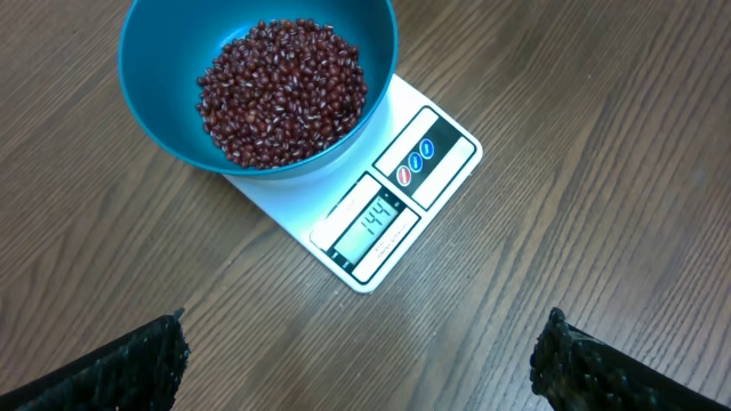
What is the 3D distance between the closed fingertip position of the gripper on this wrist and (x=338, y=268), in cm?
17.9

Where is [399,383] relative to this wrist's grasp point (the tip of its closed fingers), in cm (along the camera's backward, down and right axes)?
(-17.5, 9.5, 2.4)

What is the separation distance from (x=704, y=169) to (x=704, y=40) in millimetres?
124

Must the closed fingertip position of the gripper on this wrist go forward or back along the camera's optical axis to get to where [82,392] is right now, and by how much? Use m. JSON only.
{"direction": "back", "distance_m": 0.032}

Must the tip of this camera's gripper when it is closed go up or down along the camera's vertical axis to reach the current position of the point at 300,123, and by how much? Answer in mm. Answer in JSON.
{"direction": "up", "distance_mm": 91}

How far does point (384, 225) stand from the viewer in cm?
28.1

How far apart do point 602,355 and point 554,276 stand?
0.234m

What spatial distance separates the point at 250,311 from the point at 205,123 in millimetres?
143

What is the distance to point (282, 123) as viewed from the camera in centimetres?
25.7

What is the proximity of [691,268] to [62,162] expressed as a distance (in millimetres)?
521

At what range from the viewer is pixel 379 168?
286mm

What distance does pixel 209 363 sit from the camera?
27.5 centimetres

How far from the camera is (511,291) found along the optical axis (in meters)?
0.283

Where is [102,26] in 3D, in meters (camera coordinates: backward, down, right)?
(-0.344, -0.169, -0.248)

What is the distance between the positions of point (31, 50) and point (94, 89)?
7.6cm

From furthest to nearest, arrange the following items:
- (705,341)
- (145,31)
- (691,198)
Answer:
(691,198), (705,341), (145,31)

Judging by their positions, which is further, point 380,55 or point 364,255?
point 364,255

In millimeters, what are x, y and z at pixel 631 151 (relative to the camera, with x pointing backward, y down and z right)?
(-308, -46, 221)

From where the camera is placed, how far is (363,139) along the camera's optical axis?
290mm

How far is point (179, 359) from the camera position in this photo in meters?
0.095

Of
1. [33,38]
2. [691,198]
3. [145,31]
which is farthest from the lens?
[33,38]

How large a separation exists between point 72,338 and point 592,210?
0.418m

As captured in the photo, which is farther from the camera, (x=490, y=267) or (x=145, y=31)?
(x=490, y=267)

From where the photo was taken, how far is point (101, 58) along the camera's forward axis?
1.104 feet

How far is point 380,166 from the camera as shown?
0.940 feet

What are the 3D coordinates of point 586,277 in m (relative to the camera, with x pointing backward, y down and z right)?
(-0.285, 0.055, 0.170)
